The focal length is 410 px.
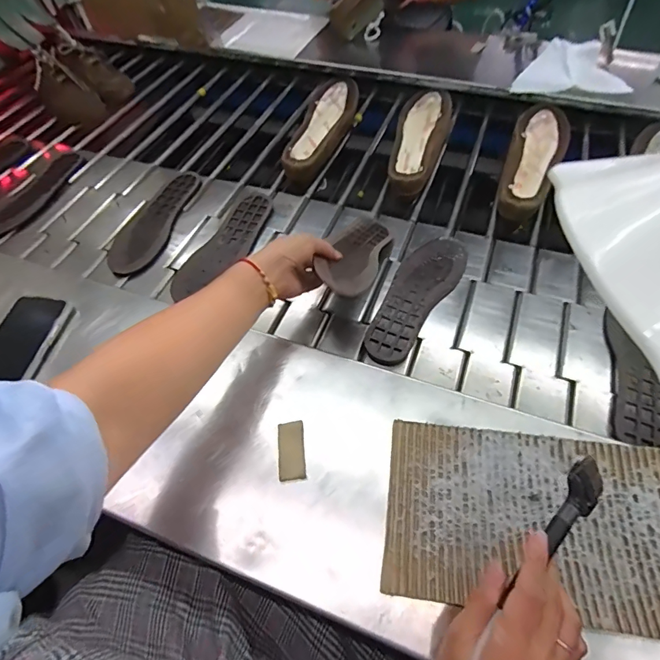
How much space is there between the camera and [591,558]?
366 mm

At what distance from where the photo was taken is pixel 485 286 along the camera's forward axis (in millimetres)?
608

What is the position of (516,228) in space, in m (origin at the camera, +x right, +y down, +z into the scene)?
(0.319, -0.174, 0.710)

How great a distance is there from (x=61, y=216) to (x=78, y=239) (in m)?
0.088

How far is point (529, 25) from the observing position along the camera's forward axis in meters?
1.037

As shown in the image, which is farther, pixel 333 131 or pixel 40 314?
pixel 333 131

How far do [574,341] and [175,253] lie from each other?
0.605 metres

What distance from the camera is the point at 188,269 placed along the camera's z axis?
65.7 centimetres

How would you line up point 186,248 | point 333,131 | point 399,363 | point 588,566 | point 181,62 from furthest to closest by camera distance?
point 181,62, point 333,131, point 186,248, point 399,363, point 588,566

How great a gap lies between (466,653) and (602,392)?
344 mm

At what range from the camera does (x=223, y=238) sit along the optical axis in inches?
26.87

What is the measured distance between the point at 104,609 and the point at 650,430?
624 mm

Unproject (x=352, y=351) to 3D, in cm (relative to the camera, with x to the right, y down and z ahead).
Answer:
(3.1, 2.8, 55.4)

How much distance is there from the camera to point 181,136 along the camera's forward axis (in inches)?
35.55

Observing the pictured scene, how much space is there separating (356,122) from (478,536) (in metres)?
0.823

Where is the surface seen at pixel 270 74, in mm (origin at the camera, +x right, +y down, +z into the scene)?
(-147, -635, 1031)

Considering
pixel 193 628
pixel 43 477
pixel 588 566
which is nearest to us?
pixel 43 477

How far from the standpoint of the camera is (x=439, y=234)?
66.7cm

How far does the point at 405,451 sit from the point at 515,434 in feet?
0.374

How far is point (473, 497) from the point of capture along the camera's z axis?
399 millimetres

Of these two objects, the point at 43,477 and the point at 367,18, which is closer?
the point at 43,477

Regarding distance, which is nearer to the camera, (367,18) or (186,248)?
(186,248)

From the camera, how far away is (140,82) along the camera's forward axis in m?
1.018
